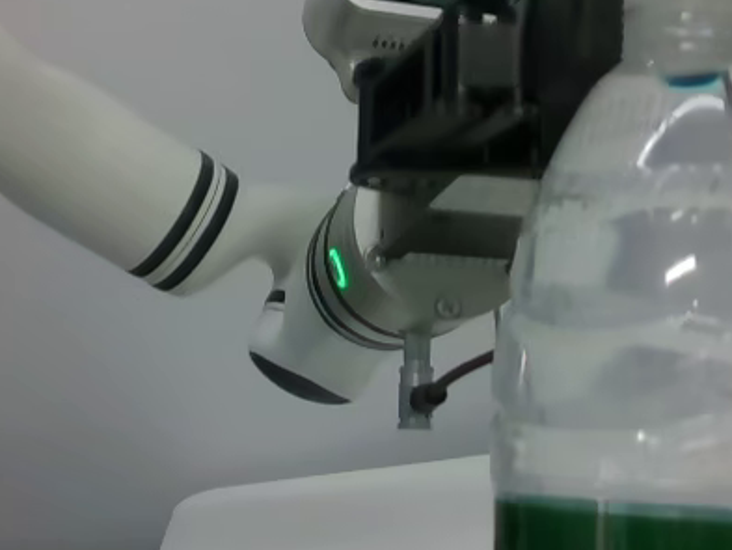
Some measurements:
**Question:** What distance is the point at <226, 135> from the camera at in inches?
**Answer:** Looks like 30.0 in.

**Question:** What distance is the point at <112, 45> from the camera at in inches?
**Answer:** Looks like 29.5 in.

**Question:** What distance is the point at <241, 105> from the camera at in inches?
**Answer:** Looks like 29.9 in.

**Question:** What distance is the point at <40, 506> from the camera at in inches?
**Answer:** Looks like 31.6 in.

